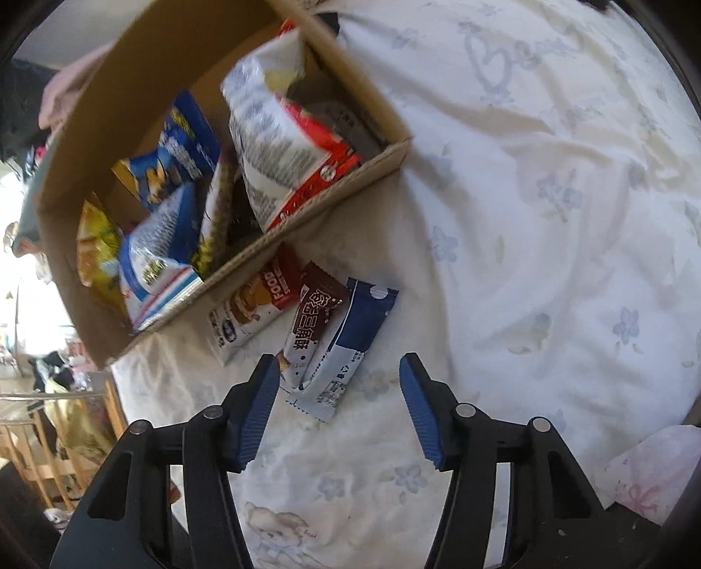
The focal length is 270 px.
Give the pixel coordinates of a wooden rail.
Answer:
(114, 410)

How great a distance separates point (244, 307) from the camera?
0.597ft

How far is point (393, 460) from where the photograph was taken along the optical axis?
141 millimetres

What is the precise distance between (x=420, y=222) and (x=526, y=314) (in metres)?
0.08

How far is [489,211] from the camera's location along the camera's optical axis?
0.13 meters

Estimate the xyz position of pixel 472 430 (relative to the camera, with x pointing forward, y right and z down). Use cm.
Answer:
(6.3, 3.8, 4.0)

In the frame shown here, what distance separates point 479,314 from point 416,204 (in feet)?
0.24

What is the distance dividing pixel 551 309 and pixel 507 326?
0.03m

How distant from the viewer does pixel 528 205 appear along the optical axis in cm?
11.6

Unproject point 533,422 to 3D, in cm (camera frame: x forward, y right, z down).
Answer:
(6.2, 6.2, 4.2)

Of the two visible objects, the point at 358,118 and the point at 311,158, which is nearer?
the point at 311,158

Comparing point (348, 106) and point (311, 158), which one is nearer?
point (311, 158)

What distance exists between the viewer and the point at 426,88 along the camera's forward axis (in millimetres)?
142

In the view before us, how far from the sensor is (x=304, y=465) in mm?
166

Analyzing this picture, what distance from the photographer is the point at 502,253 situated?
0.400ft

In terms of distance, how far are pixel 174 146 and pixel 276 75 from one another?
0.10 metres

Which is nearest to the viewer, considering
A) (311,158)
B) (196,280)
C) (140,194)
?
(311,158)

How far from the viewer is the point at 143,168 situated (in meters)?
0.15
